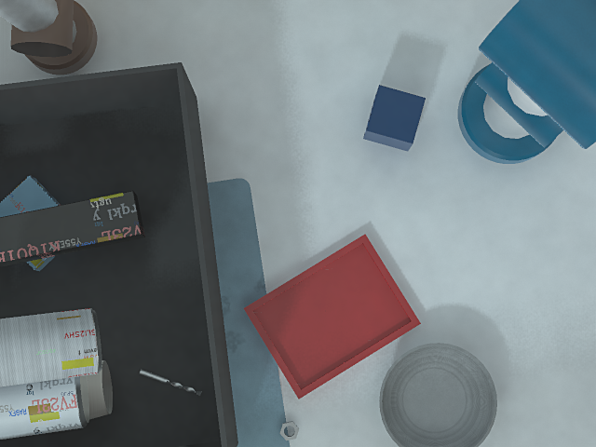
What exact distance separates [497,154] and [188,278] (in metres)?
0.378

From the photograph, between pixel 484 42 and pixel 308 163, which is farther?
pixel 308 163

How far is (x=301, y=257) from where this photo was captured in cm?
123.4

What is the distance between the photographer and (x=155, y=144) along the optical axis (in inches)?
48.86

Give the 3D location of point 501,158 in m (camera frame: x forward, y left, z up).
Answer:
(1.214, -0.230, 0.073)

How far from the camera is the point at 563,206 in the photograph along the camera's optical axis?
124.1 cm

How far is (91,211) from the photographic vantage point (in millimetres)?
1170

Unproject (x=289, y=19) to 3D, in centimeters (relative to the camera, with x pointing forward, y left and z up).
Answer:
(126.0, 1.0, 24.0)

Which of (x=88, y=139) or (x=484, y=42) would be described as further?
(x=88, y=139)

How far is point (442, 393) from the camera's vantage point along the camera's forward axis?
121.7cm

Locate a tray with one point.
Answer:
(331, 316)

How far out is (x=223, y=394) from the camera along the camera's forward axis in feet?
3.526

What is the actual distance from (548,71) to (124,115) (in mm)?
676

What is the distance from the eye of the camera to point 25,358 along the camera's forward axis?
1.029 metres

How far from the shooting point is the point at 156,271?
1.228 metres

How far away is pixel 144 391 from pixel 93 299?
120 mm

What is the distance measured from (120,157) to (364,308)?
33.0 cm
